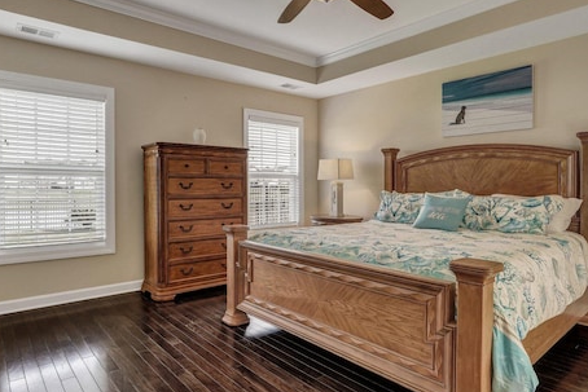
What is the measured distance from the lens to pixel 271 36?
4273 mm

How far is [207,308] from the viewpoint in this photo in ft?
12.3

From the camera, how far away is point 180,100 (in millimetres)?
4569

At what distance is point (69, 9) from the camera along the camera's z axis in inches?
128

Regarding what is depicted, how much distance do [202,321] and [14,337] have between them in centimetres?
139

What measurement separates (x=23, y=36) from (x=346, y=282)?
11.5 ft

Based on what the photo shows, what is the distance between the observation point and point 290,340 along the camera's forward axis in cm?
298

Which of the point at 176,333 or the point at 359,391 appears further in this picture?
the point at 176,333

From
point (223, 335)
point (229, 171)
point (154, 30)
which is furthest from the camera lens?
point (229, 171)

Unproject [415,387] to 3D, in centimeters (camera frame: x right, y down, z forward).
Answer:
(61, 97, 201)

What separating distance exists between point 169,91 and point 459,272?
3.79m

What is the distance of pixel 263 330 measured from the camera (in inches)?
125

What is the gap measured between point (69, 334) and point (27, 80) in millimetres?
2281

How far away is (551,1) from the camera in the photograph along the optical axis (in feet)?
9.91

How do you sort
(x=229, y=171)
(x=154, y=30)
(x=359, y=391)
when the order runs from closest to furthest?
(x=359, y=391)
(x=154, y=30)
(x=229, y=171)

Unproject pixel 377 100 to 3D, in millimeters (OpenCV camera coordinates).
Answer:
(1087, -1250, 5110)

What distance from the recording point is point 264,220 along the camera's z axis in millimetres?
5487

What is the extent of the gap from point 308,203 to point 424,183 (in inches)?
76.9

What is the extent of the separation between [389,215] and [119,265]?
2871 millimetres

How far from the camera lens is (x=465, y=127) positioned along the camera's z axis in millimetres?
4178

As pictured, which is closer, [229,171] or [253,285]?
[253,285]

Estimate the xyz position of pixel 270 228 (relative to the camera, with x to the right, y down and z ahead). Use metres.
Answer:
(-0.33, 0.45, 5.48)

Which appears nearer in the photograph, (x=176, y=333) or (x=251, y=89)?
(x=176, y=333)
